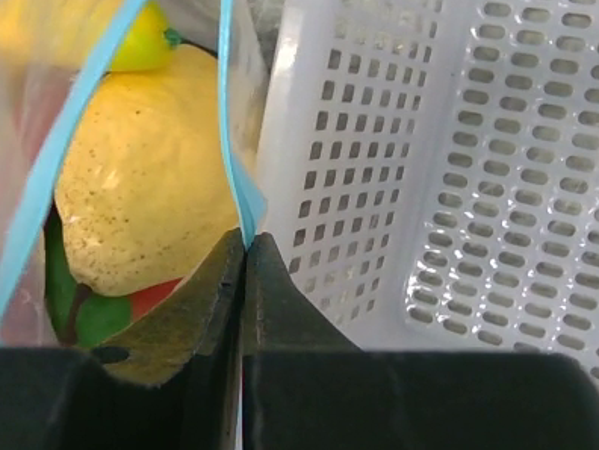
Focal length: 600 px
the yellow lemon at x=144, y=178 camera distance = 17.7 centimetres
line length the yellow lemon at x=144, y=178 to the surface at x=377, y=97 = 9.8 centimetres
the surface at x=291, y=406 distance from viewpoint = 3.3 centimetres
distance from the surface at x=522, y=115 to the surface at x=471, y=341 = 10.5 centimetres
Euclidean distance the surface at x=380, y=126 to the surface at x=291, y=406 = 21.3 centimetres
distance from the surface at x=415, y=120 to the surface at x=300, y=181 = 8.2 centimetres
depth to the surface at x=377, y=97 = 22.6 centimetres
camera depth of the surface at x=415, y=120 = 25.8 centimetres
